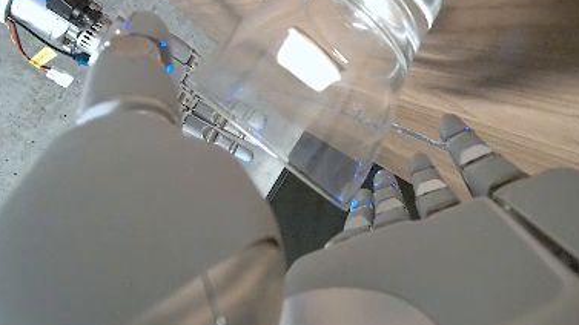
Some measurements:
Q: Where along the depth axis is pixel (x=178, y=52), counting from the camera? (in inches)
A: 16.5 in.
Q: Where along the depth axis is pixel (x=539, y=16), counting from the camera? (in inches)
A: 4.9 in.
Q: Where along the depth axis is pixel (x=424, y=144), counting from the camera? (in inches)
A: 14.8 in.
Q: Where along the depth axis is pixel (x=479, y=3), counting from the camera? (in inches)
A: 5.6 in.
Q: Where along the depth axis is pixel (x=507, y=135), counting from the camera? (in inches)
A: 8.8 in.
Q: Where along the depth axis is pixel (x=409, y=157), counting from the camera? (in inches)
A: 18.7 in.
